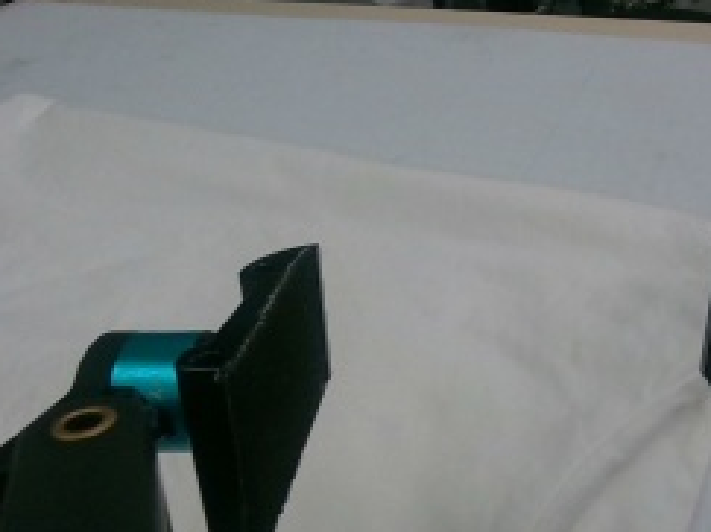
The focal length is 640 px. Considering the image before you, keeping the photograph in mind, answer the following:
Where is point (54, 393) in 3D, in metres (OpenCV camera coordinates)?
(-0.119, 0.052, 0.273)

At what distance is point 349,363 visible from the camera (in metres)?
0.243

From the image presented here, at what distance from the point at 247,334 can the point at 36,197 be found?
1.216 feet

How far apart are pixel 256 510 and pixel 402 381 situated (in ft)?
0.512

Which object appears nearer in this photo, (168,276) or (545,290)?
(545,290)

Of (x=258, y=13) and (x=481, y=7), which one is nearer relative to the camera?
(x=258, y=13)

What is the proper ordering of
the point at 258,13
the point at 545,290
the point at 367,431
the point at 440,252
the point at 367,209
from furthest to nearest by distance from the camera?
the point at 258,13, the point at 367,209, the point at 440,252, the point at 545,290, the point at 367,431

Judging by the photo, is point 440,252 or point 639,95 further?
point 639,95

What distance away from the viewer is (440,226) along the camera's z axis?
0.299 m

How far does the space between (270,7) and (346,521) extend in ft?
1.717

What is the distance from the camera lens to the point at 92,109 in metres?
0.499

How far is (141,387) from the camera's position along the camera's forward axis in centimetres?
8.0

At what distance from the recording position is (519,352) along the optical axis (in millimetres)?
231

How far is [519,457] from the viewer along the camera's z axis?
0.196 m

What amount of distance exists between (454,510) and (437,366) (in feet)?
0.193

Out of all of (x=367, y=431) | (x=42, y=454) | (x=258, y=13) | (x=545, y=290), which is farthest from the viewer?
(x=258, y=13)

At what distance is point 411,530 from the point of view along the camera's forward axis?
186 millimetres

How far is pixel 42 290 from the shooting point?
332 millimetres

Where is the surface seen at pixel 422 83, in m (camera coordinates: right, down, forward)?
(0.045, -0.119, 0.418)

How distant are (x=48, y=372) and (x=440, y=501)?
0.181 m

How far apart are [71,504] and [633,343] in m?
0.206

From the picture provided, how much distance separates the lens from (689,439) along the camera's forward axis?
187mm

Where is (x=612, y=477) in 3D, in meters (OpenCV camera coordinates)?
(0.079, 0.065, 0.183)
